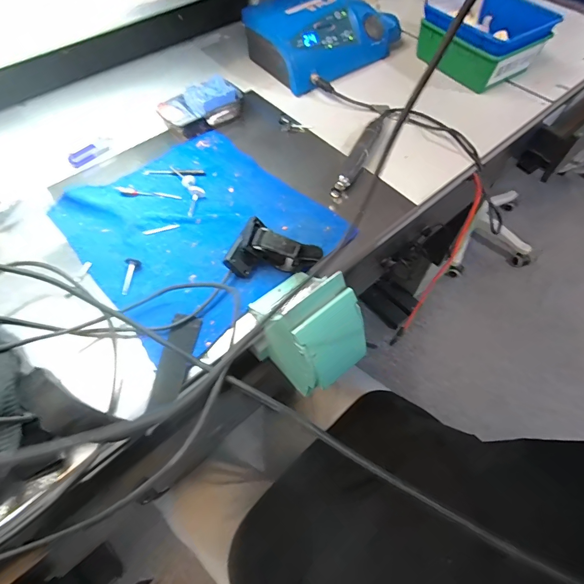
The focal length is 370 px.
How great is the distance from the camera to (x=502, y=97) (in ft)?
2.148

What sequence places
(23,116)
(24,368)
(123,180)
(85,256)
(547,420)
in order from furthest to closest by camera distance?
(547,420) → (23,116) → (123,180) → (85,256) → (24,368)

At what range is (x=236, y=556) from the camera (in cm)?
47.3

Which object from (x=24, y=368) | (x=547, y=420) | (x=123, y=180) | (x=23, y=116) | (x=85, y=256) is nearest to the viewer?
(x=24, y=368)

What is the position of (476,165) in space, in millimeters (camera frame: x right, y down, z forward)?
(275, -188, 558)

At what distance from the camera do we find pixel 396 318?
4.401 feet

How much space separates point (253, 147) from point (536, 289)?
1352 mm

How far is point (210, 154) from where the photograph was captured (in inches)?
21.55

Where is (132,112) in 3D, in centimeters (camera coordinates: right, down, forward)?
(-26.8, -30.3, 63.2)

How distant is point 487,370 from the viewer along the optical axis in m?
1.266

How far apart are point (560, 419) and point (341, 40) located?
122.3cm

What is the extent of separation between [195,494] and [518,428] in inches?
40.55

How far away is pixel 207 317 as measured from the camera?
409 mm

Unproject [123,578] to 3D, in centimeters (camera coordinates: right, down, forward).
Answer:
(-41.8, 71.1, 92.9)

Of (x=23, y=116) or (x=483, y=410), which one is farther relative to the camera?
(x=483, y=410)

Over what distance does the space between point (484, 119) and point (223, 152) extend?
0.478 m

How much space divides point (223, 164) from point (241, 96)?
0.448ft

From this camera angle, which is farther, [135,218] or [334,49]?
[334,49]

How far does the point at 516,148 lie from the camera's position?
85.7 cm

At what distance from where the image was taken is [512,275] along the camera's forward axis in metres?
1.490

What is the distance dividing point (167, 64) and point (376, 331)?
0.987 metres

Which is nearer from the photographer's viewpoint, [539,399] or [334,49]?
[334,49]

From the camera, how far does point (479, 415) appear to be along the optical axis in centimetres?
118.4
